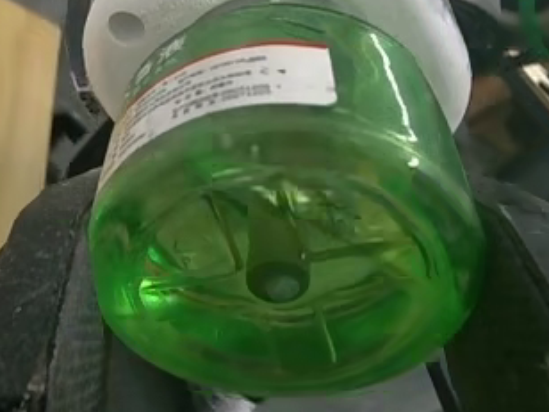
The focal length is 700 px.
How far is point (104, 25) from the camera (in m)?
0.098
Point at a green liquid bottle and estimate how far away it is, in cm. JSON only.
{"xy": [286, 230], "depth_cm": 7.2}
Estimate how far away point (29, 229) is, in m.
0.075
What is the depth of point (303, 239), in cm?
7.3
